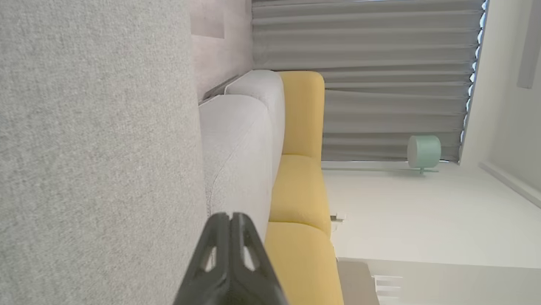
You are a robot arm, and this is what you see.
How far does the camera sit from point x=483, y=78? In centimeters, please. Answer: 356.4 cm
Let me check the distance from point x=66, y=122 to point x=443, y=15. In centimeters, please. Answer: 391.3 cm
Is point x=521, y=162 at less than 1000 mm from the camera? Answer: No
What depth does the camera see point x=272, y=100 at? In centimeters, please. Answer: 192.3 cm
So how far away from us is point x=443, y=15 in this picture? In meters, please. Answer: 3.518 m
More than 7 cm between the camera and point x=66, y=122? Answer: Yes
